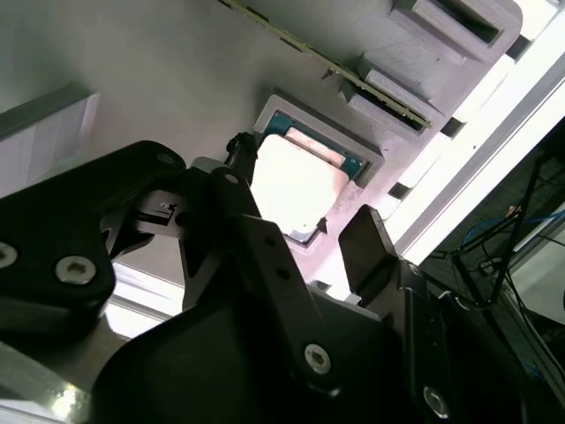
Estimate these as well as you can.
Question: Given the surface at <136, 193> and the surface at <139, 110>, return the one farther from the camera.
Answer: the surface at <139, 110>

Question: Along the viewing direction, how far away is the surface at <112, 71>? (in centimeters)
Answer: 15.1 centimetres

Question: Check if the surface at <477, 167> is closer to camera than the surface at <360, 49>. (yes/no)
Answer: no

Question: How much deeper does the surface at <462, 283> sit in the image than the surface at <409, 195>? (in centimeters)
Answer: 100.4 centimetres

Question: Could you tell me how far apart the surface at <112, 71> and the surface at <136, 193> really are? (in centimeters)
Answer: 8.7 centimetres

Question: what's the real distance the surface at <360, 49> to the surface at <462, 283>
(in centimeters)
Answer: 124.2 centimetres

